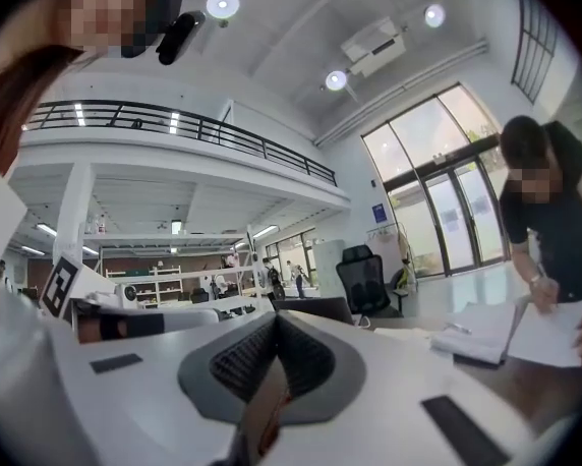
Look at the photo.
Input: Let me know the depth of the surface at [219, 230]. In m, please. Leave out the unit.
Output: 4.47
Input: Work out whether the surface at [280, 252] or the surface at [248, 111] is the more distant one.
Output: surface at [280, 252]
Input: How much greater is the camera distance to the surface at [276, 103] than to the surface at [299, 194]? In m, please. Leave out the unit.
Output: 0.66
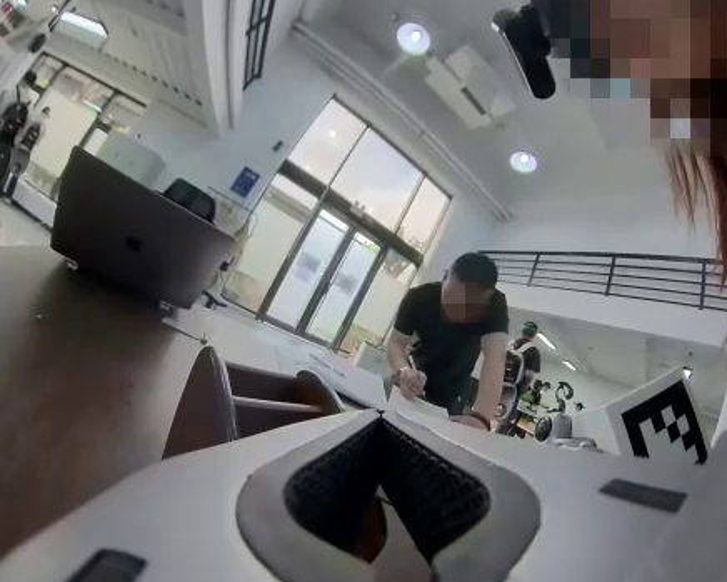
Input: Let me know the depth of the surface at [260, 262]. In m, please. Leave out the unit.
Output: 3.99
Input: Work out whether the surface at [381, 202] or the surface at [482, 74] is the more distant one.
Output: surface at [381, 202]
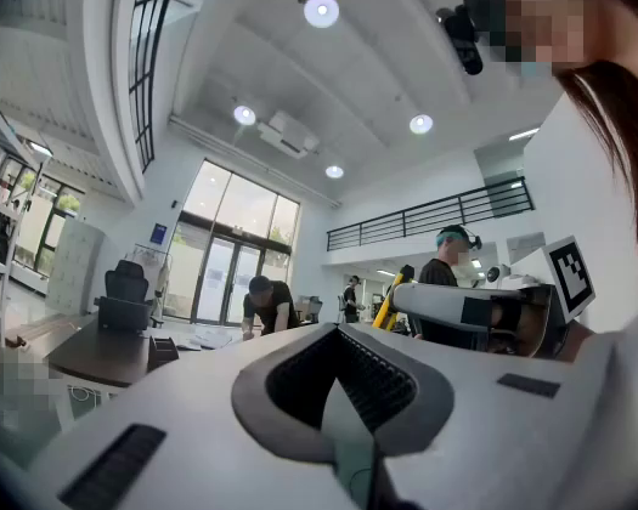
Input: Let me know the depth of the surface at [416, 162]. In m, please. Leave out the unit.
Output: 4.45
